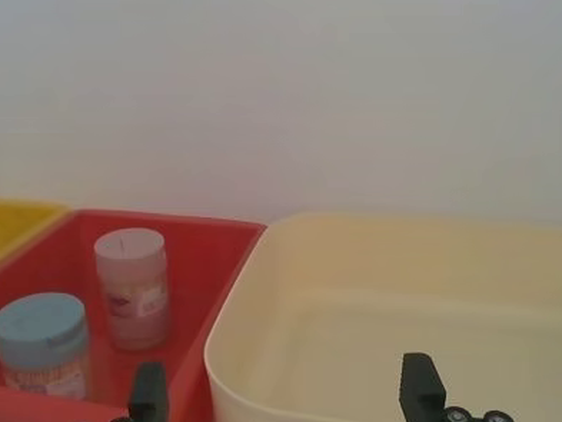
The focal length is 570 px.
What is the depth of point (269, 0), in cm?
46.1
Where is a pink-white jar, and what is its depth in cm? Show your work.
Pixel: (132, 262)
Edge pixels: (127, 230), (144, 347)
Size in the image = √((144 − 127)² + (347 − 230)²) = 118 px
True size ≈ 8.7 cm
Distance from the camera = focal length × true size ÷ size in the image = 570 × 8.7 ÷ 118 = 42.0 cm
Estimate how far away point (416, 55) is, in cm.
45.5
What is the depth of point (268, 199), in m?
0.536
